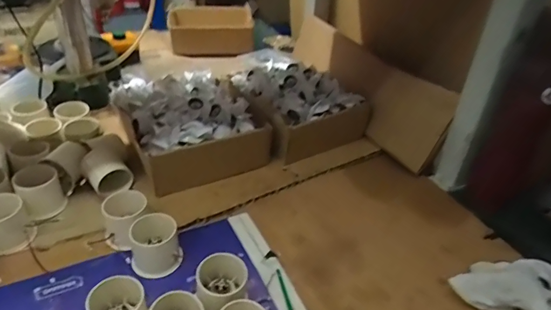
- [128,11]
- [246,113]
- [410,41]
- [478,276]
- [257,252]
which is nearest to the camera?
[478,276]

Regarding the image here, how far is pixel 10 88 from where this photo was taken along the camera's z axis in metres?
0.687

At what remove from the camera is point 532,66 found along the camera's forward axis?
574 millimetres

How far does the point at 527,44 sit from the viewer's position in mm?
500

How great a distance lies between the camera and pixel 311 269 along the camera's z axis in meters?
0.491

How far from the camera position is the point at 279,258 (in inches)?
19.75

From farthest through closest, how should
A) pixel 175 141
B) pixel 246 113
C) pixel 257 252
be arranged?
pixel 246 113 > pixel 175 141 > pixel 257 252

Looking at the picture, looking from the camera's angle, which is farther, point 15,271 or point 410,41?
point 410,41

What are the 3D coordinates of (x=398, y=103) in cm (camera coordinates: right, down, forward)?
(21.0, -8.8, 70.5)

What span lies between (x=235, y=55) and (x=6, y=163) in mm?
571

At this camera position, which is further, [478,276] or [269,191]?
[269,191]

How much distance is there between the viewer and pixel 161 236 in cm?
47.8

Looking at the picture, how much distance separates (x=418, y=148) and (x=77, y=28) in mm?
621

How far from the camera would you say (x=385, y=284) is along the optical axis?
48.3 centimetres

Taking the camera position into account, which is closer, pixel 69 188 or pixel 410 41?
pixel 69 188

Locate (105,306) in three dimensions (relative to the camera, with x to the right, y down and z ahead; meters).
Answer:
(-0.172, 0.154, 0.420)

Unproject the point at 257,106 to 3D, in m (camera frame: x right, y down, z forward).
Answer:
(-0.029, -0.078, 0.667)

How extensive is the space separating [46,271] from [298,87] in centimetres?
43.1

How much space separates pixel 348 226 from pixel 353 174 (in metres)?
0.114

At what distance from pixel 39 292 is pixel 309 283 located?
0.295m

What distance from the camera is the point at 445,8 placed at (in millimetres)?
599

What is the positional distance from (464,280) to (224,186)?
0.319m

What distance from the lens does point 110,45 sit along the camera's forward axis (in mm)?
871
